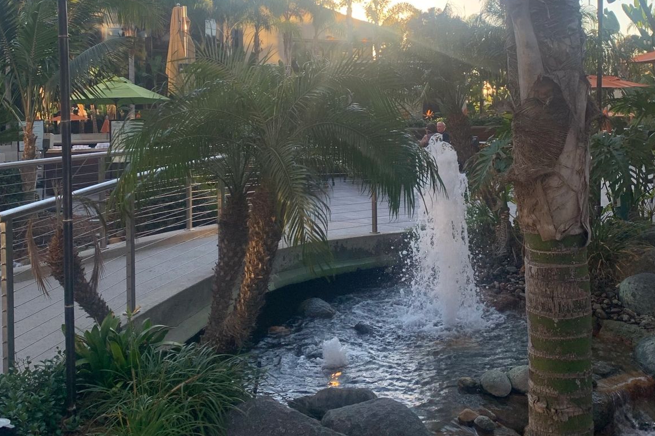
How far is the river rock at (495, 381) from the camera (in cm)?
669.1
